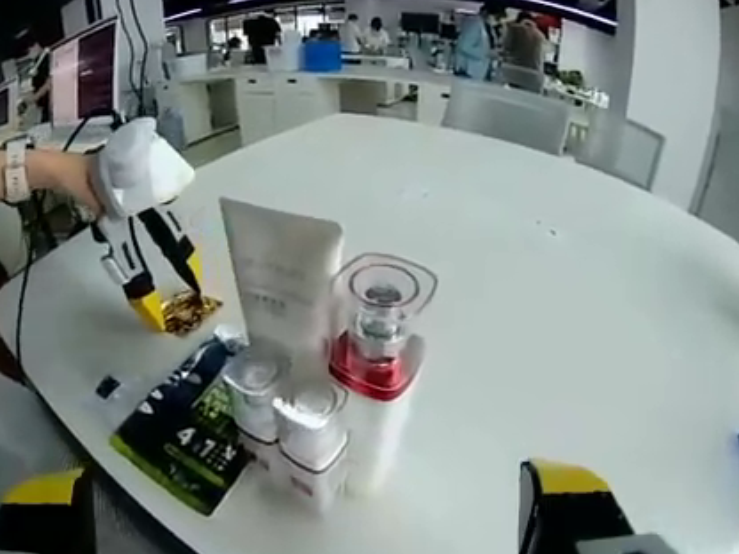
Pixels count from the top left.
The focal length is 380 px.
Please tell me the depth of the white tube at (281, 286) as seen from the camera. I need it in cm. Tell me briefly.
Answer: Roughly 15.9 cm from the viewpoint.
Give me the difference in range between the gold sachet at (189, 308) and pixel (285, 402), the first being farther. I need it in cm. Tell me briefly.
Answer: My estimate is 21.2 cm.
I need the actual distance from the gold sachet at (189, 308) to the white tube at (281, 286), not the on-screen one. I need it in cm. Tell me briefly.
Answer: That's roughly 25.9 cm.
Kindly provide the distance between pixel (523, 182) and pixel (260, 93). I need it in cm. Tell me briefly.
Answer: Roughly 265.1 cm in a straight line.
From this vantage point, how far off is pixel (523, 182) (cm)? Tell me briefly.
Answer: I'd say 74.8 cm.
